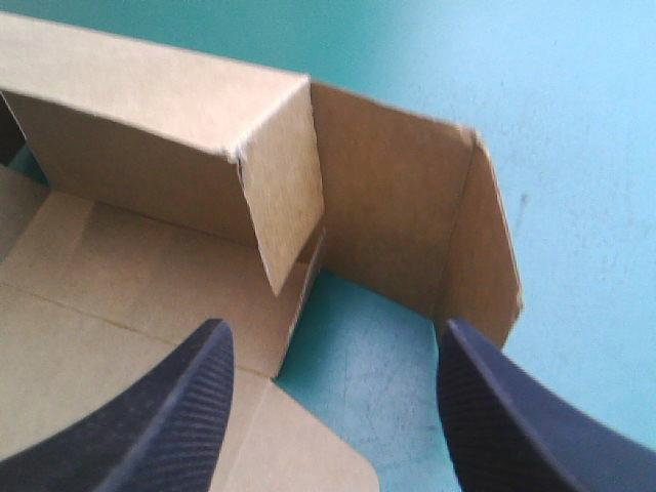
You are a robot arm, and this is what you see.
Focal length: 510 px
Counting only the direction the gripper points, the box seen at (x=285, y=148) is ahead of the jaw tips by twenty centimetres.
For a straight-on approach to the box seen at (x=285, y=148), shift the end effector three centimetres to the left and one centimetre up.
